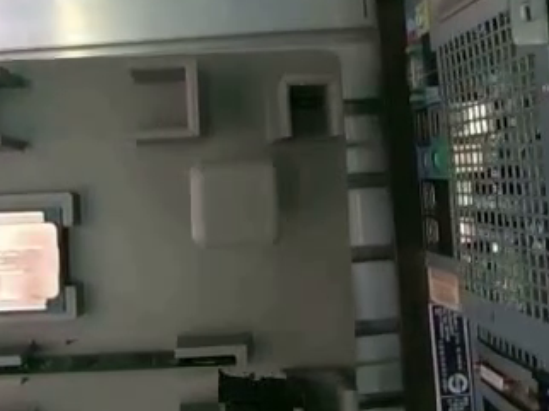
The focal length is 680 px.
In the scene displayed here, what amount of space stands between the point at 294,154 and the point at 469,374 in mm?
143

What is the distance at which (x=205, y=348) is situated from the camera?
1.104 ft

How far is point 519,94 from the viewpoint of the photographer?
24.3 centimetres

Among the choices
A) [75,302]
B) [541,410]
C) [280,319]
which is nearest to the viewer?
[541,410]

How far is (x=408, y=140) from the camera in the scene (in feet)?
1.17

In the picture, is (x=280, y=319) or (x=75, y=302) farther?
(x=280, y=319)

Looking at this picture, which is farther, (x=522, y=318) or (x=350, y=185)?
(x=350, y=185)

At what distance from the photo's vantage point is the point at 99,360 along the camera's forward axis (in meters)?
0.35

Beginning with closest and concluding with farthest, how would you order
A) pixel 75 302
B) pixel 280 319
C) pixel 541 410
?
pixel 541 410
pixel 75 302
pixel 280 319

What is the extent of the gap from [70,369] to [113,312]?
0.04 meters

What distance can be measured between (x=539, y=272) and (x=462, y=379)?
13.4 centimetres

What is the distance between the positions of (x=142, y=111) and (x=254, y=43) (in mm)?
72

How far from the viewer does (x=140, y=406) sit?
1.169 feet

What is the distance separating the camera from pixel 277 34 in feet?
1.19

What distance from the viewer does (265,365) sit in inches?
14.19

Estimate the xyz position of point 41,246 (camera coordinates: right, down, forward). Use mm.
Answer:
(-117, 21, 333)

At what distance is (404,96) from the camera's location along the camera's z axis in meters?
0.35

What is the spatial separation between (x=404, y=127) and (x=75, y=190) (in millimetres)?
174

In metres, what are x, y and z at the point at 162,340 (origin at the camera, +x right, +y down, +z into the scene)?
(-0.059, 0.070, 0.356)

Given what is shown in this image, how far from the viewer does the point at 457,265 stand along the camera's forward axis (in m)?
0.32

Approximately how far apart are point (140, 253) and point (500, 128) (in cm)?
18.8

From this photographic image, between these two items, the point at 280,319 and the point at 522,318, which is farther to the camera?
the point at 280,319

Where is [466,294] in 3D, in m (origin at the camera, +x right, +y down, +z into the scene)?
(0.084, 0.039, 0.312)
